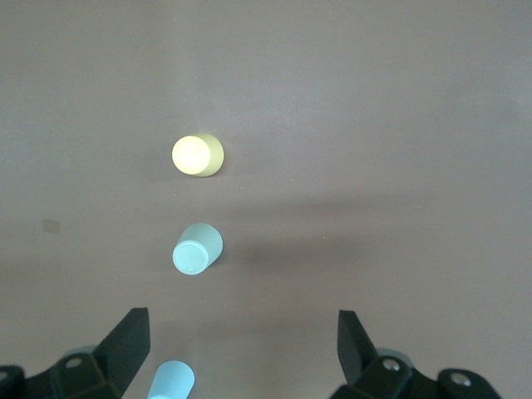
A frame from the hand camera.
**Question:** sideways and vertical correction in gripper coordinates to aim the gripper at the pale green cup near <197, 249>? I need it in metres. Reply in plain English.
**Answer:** The in-plane displacement from the gripper axis to the pale green cup near <197, 249> amounts to 0.094 metres left and 0.053 metres down.

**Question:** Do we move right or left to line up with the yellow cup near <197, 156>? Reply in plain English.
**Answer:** Relative to the gripper, the yellow cup near <197, 156> is on the left.

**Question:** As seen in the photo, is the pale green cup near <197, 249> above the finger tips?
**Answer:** Yes.

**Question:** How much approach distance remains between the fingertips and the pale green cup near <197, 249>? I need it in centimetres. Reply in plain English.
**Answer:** For the fingertips to be even with the pale green cup near <197, 249>, the arm must advance 32.4 centimetres.

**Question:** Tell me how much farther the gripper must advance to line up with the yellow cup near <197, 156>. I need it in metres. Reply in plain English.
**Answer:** The remaining forward travel before the fingers are even with the yellow cup near <197, 156> is 0.323 metres.

